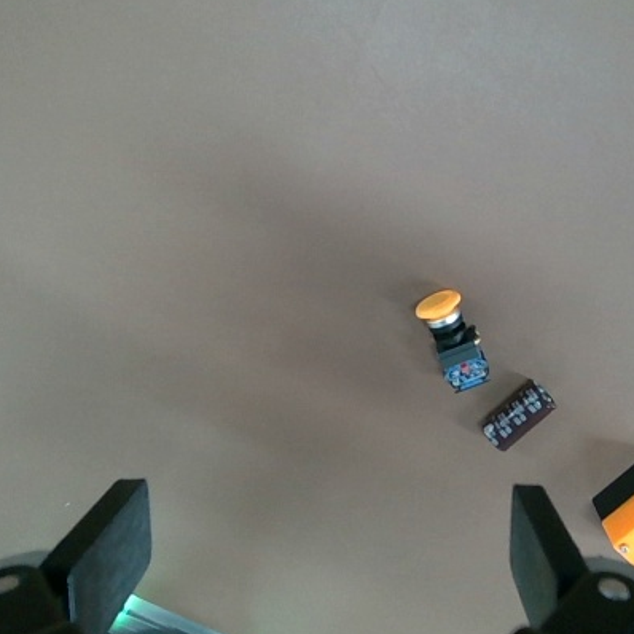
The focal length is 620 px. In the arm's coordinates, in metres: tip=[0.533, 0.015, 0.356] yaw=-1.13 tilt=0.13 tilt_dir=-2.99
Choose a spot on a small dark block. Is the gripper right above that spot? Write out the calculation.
Small dark block: pixel (529, 403)
Spot straight below the gripper: (375, 243)
Error right in the image ≈ 0.129 m
Error up in the image ≈ -0.134 m
Image right, in the arm's axes = (cos(yaw), sin(yaw)) = (cos(-1.13), sin(-1.13)) = (0.427, -0.904)
Image up, in the arm's axes = (-sin(yaw), cos(yaw)) = (0.904, 0.427)
Move = error right * image right + error up * image up = 0.129 * (0.427, -0.904) + (-0.134) * (0.904, 0.427) = (-0.066, -0.174) m
New position = tip + move = (0.533, 0.015) + (-0.066, -0.174) = (0.467, -0.159) m
Distance to move = sqrt((-0.066)^2 + (-0.174)^2) = 0.186 m
Lined up (within 0.02 m)? 0.186 >= 0.02, so no
